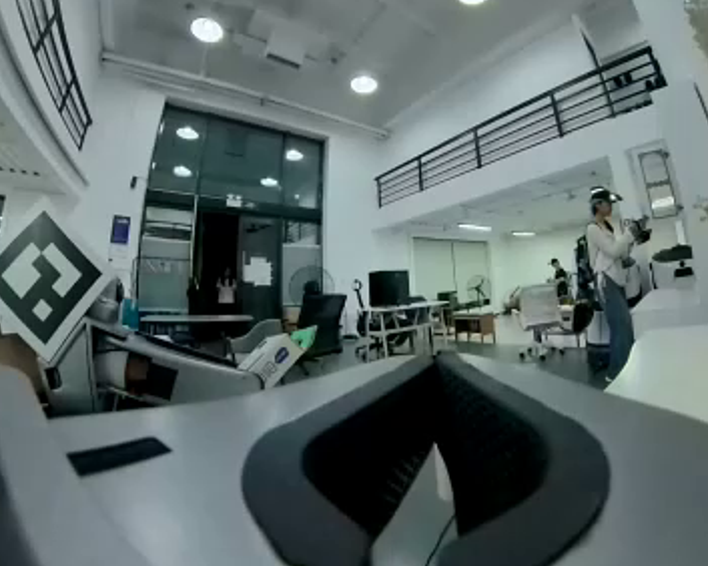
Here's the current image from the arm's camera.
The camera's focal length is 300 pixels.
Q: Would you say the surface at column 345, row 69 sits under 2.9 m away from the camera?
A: No
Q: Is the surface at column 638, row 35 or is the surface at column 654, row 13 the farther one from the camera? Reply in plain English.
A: Between the surface at column 638, row 35 and the surface at column 654, row 13, the one lying at greater depth is the surface at column 638, row 35.
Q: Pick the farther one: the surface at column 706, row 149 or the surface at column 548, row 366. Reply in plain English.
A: When the surface at column 706, row 149 and the surface at column 548, row 366 are compared by camera distance, the farther is the surface at column 548, row 366.
